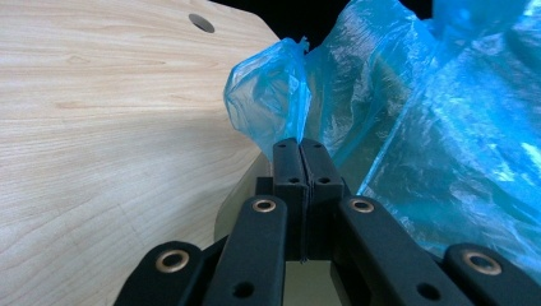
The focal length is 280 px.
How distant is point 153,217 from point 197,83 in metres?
0.208

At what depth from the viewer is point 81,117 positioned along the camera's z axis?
0.791 ft

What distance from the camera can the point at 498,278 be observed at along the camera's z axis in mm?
52

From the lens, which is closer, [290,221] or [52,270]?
[290,221]

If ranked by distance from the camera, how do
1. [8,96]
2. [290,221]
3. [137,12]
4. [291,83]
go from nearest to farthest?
[290,221], [291,83], [8,96], [137,12]

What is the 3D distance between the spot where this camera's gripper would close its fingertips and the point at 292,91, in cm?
4.5

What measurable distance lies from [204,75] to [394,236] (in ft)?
1.234

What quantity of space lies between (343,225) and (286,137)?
68 mm

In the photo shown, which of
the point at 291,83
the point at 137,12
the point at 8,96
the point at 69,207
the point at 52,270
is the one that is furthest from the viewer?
the point at 137,12

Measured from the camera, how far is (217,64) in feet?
1.422

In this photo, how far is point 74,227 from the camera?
0.189 meters

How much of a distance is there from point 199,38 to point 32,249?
37.4 cm

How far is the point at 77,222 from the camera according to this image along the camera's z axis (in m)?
0.192

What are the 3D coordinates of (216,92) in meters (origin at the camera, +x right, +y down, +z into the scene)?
(-0.076, -0.085, 0.385)

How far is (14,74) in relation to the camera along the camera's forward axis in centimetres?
22.9

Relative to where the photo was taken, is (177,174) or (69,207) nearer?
(69,207)

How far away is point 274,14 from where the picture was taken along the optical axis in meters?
1.177

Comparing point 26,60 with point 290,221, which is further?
point 26,60

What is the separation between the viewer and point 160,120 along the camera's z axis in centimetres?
29.3

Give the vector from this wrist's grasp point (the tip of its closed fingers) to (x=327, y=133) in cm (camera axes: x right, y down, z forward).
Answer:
(2.4, -1.9, 5.0)

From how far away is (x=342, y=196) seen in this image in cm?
8.3

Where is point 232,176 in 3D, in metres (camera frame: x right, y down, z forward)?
(-0.042, 0.026, 0.307)

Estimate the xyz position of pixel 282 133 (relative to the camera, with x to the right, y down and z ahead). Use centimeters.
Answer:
(0.6, -1.0, 13.7)

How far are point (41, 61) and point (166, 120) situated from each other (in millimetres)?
119

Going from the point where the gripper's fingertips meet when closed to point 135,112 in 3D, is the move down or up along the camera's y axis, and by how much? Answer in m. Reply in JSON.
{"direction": "up", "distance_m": 0.049}

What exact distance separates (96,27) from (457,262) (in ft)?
1.308

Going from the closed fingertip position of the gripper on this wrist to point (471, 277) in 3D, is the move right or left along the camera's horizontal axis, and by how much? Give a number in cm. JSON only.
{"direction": "right", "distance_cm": 2.9}
